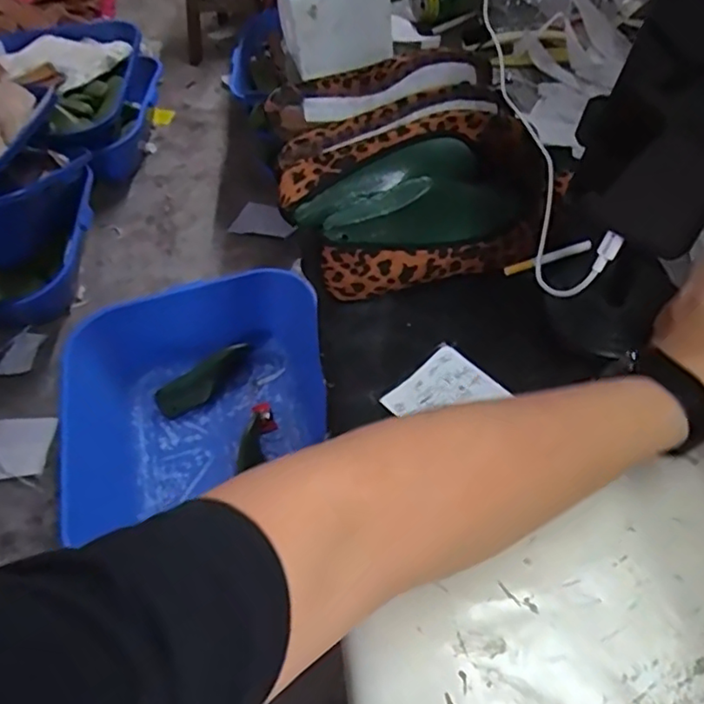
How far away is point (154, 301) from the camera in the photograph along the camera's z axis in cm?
127.3

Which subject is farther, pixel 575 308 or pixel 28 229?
pixel 28 229

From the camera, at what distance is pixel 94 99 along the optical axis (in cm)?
172.5

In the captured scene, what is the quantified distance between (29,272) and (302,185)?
1122 mm

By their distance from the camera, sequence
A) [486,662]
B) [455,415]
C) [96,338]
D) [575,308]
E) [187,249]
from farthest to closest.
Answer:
[187,249] → [96,338] → [575,308] → [486,662] → [455,415]

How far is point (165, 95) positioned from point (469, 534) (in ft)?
7.795

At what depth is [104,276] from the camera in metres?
1.572

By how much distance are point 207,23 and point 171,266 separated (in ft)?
4.026

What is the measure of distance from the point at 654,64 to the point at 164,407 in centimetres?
117.3

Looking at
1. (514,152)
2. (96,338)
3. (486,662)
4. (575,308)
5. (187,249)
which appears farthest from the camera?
(187,249)

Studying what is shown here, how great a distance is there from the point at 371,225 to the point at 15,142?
112.9 cm

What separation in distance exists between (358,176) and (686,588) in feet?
1.300

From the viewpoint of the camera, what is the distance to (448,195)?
49.8 cm

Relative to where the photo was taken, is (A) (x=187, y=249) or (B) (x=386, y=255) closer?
(B) (x=386, y=255)

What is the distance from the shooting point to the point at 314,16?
2.258 feet

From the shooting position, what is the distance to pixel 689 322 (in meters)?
0.381

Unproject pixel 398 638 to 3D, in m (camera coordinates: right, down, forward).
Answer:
(0.028, 0.170, 0.362)

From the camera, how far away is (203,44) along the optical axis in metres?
2.361

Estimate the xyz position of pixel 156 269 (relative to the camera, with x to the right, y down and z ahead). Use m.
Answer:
(-0.506, -0.213, 1.579)

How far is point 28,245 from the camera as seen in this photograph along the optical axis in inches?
55.14

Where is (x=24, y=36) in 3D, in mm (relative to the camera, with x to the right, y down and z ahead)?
(-1038, -1002, 1932)

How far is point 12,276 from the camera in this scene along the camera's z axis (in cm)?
132.2

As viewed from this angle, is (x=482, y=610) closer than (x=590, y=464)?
No
